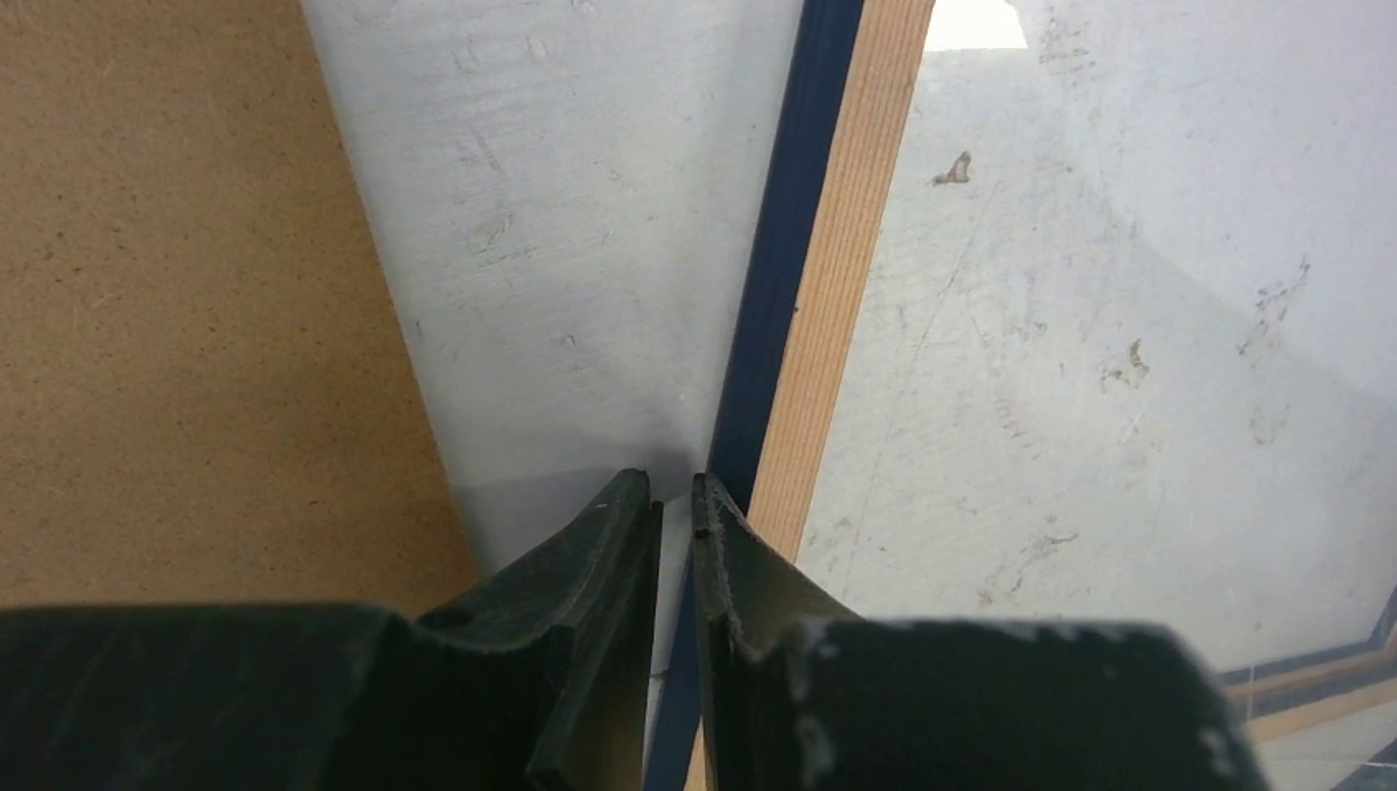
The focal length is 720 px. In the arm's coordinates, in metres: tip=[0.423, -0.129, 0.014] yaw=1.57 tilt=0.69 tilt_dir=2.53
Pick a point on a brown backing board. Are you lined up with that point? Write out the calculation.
Brown backing board: at (219, 468)
Where the gripper would land if it went straight down: (662, 477)
Offset right in the picture ≈ -0.078 m
Offset up in the picture ≈ 0.018 m
Picture right, in the arm's axes = (cos(yaw), sin(yaw)) = (cos(1.57), sin(1.57)) = (0.001, 1.000)
Picture up, in the arm's axes = (-sin(yaw), cos(yaw)) = (-1.000, 0.001)
Move = offset right · picture right + offset up · picture up = -0.078 · (0.001, 1.000) + 0.018 · (-1.000, 0.001) = (-0.018, -0.078) m
Goal = tip + move = (0.423, -0.129) + (-0.018, -0.078) = (0.405, -0.207) m
Length of the move = √((-0.018)² + (-0.078)²) = 0.080 m
Lined up (within 0.02 m)? 0.080 ≥ 0.02, so no
